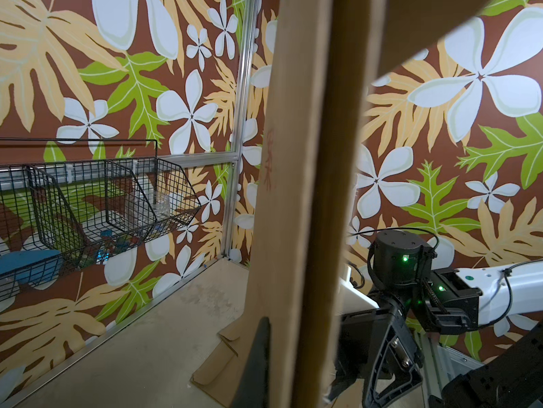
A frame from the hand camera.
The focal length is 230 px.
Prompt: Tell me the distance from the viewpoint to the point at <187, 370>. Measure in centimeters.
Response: 51.8 centimeters

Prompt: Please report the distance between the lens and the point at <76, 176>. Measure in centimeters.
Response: 41.2 centimeters

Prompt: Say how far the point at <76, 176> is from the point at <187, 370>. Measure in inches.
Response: 17.1 inches

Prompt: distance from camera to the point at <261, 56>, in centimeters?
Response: 76.9 centimeters

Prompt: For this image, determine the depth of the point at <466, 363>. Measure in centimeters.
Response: 65.1 centimeters

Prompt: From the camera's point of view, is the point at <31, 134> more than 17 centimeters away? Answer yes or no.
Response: yes

